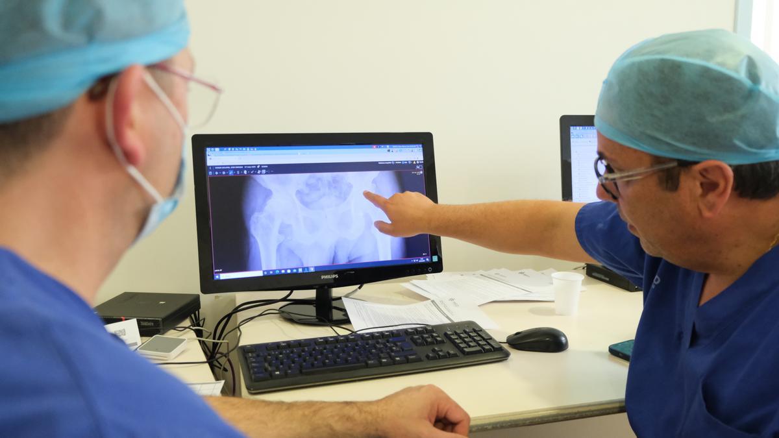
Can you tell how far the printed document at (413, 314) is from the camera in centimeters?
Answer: About 146 cm.
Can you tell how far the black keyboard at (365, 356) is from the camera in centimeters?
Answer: About 122 cm.
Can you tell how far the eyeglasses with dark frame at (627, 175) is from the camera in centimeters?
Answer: About 110 cm.
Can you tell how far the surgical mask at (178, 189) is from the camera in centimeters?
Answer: About 86 cm.
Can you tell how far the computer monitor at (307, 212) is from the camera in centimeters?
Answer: About 147 cm.
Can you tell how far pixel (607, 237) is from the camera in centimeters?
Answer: About 128 cm.
